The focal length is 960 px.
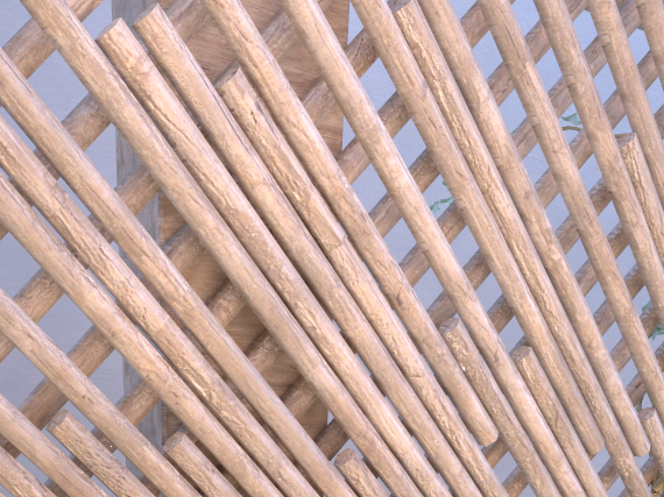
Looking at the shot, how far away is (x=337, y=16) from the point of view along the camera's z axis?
55.3 inches

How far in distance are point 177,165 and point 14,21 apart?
159 cm

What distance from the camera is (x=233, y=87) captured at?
48.3 inches

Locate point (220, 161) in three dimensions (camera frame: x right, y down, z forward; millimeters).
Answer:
(-120, -83, 1223)

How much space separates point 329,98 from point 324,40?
87mm

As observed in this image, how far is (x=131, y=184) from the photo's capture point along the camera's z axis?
1229mm

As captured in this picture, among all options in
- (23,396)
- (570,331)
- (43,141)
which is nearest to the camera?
(43,141)

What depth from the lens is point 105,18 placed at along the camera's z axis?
8.98ft

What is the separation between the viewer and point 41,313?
117 centimetres

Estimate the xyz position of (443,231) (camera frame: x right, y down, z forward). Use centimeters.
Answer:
(15, -2, 147)

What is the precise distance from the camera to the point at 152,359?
3.83 feet

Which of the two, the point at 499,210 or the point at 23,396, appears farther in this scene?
the point at 23,396

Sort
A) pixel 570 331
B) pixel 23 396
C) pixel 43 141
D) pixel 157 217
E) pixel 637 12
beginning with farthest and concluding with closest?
pixel 23 396 → pixel 637 12 → pixel 570 331 → pixel 157 217 → pixel 43 141

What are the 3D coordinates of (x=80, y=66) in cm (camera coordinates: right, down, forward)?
(-24, -16, 114)

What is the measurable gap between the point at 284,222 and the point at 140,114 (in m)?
0.19

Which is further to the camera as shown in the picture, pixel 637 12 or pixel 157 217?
pixel 637 12

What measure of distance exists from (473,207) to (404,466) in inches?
13.5

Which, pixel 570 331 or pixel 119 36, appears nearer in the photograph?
pixel 119 36

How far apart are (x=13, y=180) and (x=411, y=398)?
55 centimetres

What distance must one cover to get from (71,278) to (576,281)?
75 cm

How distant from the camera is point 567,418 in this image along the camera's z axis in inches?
60.8

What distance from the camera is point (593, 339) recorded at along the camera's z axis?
1.56 m

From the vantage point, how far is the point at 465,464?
4.74 feet
